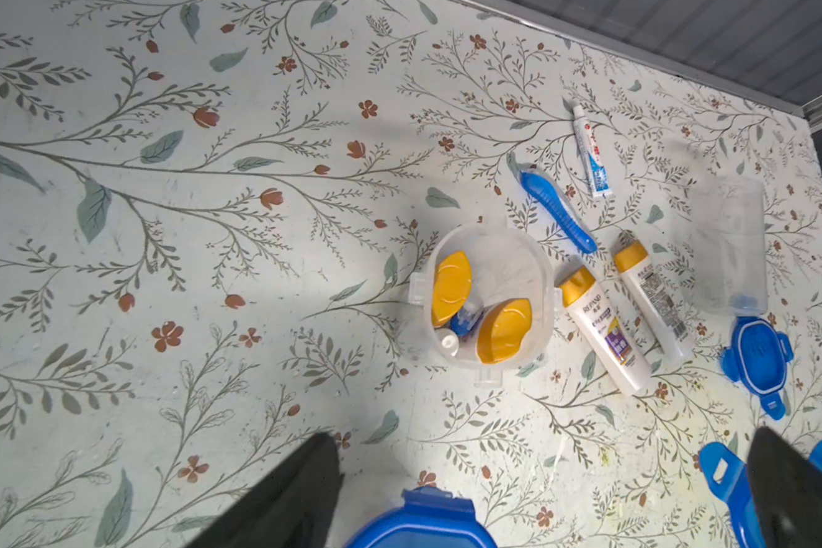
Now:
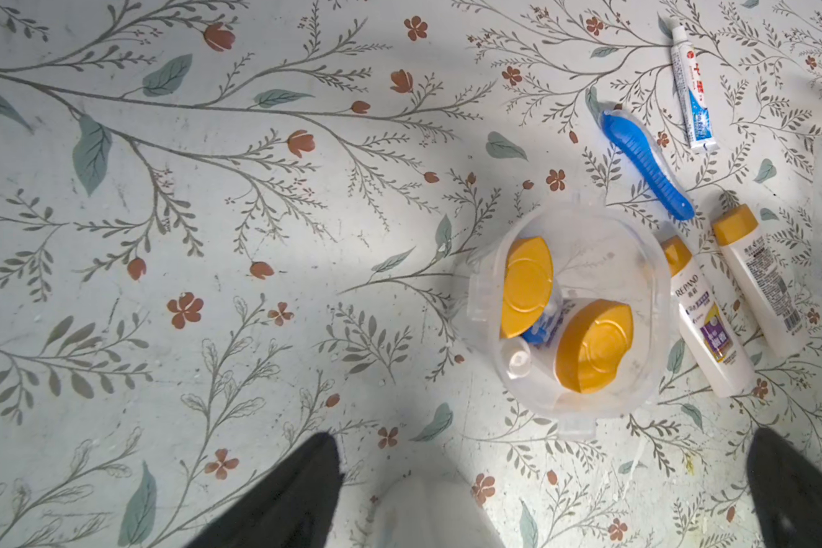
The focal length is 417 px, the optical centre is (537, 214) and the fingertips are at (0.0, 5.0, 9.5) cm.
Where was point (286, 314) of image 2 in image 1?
[255, 338]
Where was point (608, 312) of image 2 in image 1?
[513, 303]
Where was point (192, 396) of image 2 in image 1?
[169, 410]
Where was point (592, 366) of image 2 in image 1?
[502, 341]
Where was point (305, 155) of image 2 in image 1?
[275, 208]
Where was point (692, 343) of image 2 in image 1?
[600, 351]
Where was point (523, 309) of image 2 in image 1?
[449, 301]
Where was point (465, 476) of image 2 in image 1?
[410, 473]
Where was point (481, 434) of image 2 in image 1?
[423, 436]
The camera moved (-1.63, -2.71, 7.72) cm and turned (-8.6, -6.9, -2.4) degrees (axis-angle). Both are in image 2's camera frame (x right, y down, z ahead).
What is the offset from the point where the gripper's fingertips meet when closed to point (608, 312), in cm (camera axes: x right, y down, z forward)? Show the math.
Match in image 1: (513, 303)
Lens distortion: small
Without the rotation = (513, 303) rotated by (8.6, 6.9, 2.4) degrees = (561, 239)
Parallax in y = 239 − 312 = -73 px
Pixels from centre = 239 − 214 = 25 px
Depth = (focal length × move down − pixels from centre × move ahead) / parallax = (417 × (-2.71) − 25 × 7.72) / (-73) = (-1130.07 − 193) / (-73) = -1323.07 / (-73) = 18.1 cm
Right of the camera ≈ 3.1 cm
Down from the camera ≈ 4.0 cm
Offset = (right, down, depth) − fingertips = (3.1, 4.0, 18.1) − (0.0, 5.0, 9.5) = (3.1, -1.0, 8.6) cm
Between the fingers? no
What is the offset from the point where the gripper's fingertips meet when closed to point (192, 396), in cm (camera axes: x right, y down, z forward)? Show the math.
Match in image 1: (169, 410)
Lens distortion: small
Without the rotation = (169, 410) rotated by (8.6, 6.9, 2.4) degrees = (260, 313)
Parallax in y = 313 − 396 = -83 px
Pixels from centre = 313 − 214 = 99 px
Depth = (focal length × move down − pixels from centre × move ahead) / parallax = (417 × (-2.71) − 99 × 7.72) / (-83) = (-1130.07 − 764.28) / (-83) = -1894.35 / (-83) = 22.8 cm
Right of the camera ≈ -18.9 cm
Down from the camera ≈ 9.4 cm
Offset = (right, down, depth) − fingertips = (-18.9, 9.4, 22.8) − (0.0, 5.0, 9.5) = (-18.9, 4.4, 13.3) cm
Between the fingers? no
